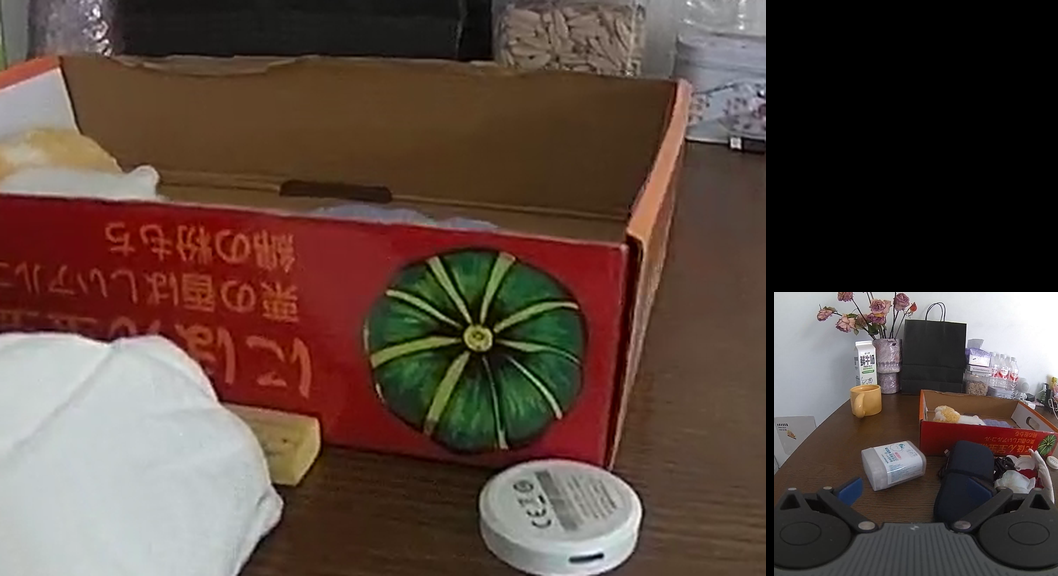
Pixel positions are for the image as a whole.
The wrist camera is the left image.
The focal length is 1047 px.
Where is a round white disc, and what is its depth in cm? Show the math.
Pixel: (563, 518)
Edge pixels: (479, 519), (643, 519)
Size in pixels = 643 − 479 = 164 px
Actual size ≈ 4.1 cm
Distance = focal length × actual size / size in pixels = 1047 × 4.1 / 164 = 26.2 cm
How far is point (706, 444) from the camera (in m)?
0.31
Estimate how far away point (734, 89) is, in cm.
62.2
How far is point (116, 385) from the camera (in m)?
0.23
